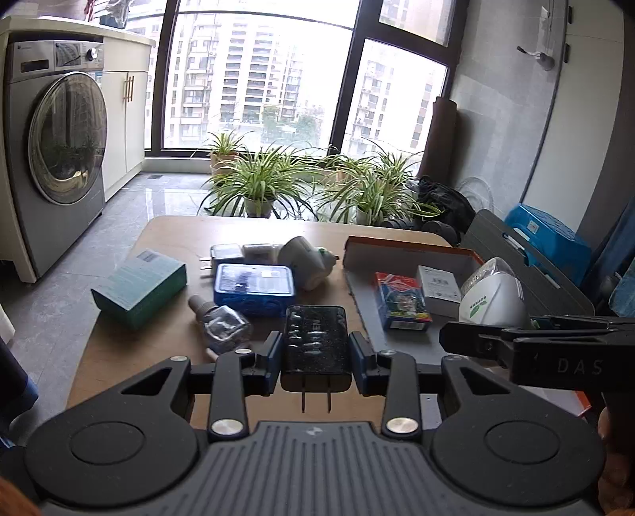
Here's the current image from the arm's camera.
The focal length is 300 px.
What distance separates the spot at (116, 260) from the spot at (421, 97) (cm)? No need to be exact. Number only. 205
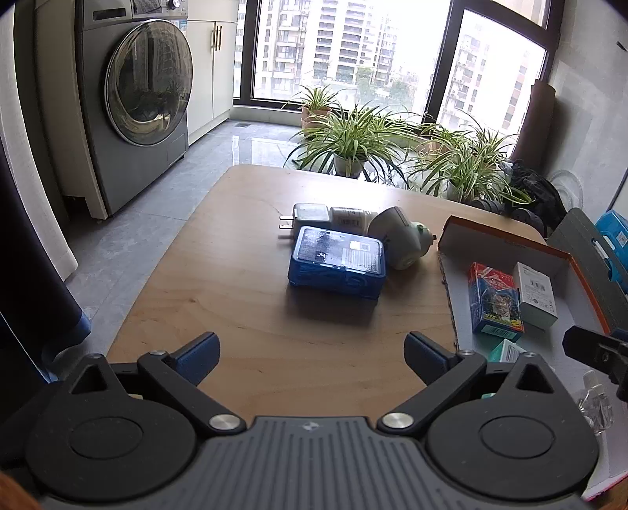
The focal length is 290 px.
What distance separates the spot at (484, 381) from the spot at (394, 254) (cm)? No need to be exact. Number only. 22
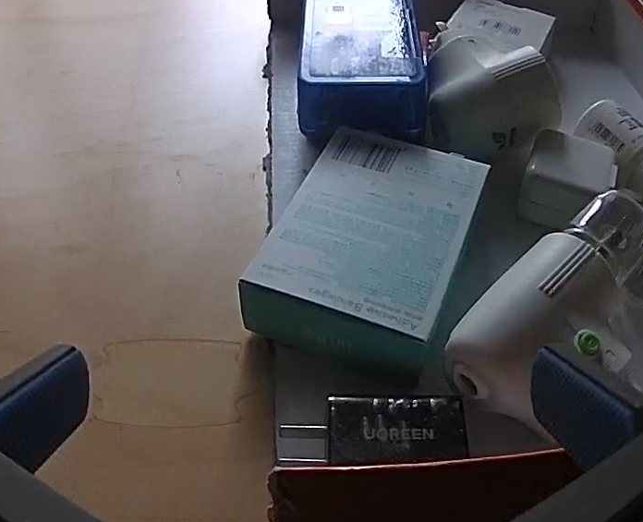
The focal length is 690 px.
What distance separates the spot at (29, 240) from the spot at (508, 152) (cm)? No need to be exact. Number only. 23
